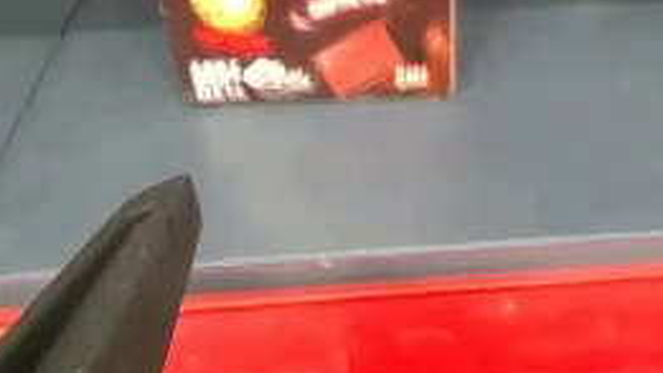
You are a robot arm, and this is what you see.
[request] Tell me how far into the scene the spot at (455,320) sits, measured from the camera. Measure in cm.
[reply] 21.7
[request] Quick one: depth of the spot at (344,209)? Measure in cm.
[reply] 23.9
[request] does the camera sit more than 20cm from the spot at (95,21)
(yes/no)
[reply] Yes
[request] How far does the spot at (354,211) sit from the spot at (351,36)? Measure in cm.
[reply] 6.2
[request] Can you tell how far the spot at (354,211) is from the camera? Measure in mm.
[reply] 238
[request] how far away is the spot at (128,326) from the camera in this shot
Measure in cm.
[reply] 10.2
